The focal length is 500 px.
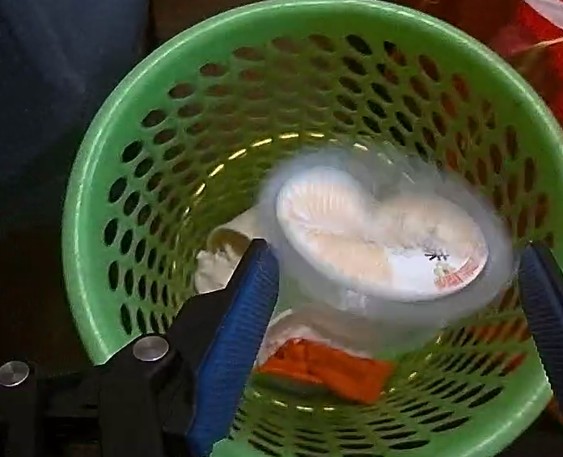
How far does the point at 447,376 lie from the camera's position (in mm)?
301

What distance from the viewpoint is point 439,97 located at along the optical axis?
0.299 meters

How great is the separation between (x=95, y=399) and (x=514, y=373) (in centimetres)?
21.5

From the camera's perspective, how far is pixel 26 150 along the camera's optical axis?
24.4cm

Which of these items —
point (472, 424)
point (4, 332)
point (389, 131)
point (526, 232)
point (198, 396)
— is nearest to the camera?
point (198, 396)

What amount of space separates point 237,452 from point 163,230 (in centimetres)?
17.7

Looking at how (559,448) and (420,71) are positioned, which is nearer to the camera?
(559,448)

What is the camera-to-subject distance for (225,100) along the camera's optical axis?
313mm

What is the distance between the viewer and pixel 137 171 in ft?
0.945

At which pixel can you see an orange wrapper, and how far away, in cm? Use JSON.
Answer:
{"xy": [328, 370], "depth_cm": 36.2}

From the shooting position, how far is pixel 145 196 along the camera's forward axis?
0.298 metres

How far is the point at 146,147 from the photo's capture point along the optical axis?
279mm

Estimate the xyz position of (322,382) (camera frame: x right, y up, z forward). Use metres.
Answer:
(0.026, -0.115, 0.362)

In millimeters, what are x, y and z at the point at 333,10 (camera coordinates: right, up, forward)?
(27, 125, 268)

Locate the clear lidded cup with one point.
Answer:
[388,241]

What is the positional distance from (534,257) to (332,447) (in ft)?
0.588

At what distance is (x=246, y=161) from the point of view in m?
0.409

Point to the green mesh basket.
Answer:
[137,119]

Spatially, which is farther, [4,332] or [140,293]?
[4,332]

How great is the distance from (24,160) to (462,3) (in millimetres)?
354
